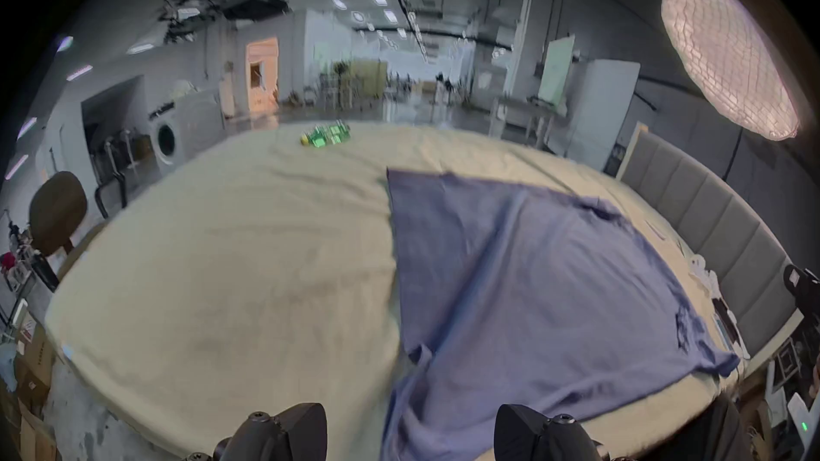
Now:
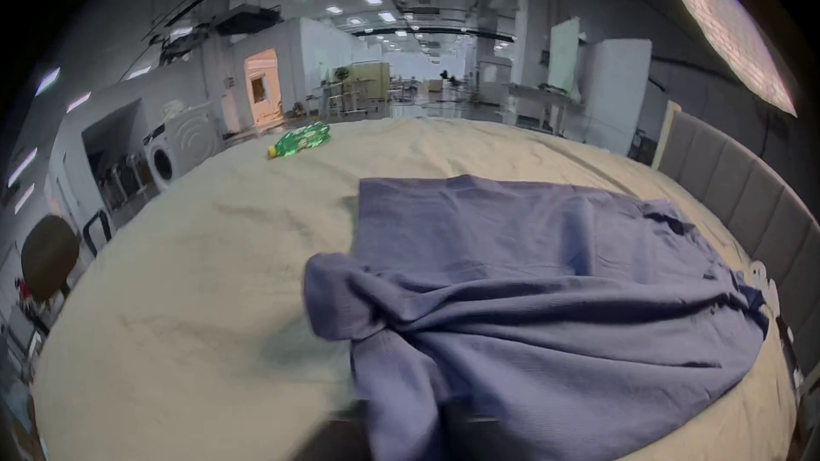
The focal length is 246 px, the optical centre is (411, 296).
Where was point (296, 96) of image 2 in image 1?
[293, 85]
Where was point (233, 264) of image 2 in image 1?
[316, 203]
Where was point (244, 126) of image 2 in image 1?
[239, 110]
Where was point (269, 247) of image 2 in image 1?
[339, 197]
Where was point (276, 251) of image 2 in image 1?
[345, 199]
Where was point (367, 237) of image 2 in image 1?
[399, 197]
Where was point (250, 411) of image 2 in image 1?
[351, 257]
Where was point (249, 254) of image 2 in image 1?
[326, 199]
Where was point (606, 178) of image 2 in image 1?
[556, 181]
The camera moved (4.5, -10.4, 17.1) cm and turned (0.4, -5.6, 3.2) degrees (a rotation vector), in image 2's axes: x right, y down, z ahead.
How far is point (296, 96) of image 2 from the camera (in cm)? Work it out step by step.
Match in image 1: (293, 85)
Lens distortion: too large to triangulate
Estimated depth ≈ 431.3 cm
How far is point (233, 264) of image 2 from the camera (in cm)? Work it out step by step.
Match in image 1: (316, 203)
Lens distortion: too large to triangulate
Estimated depth ≈ 18.8 cm
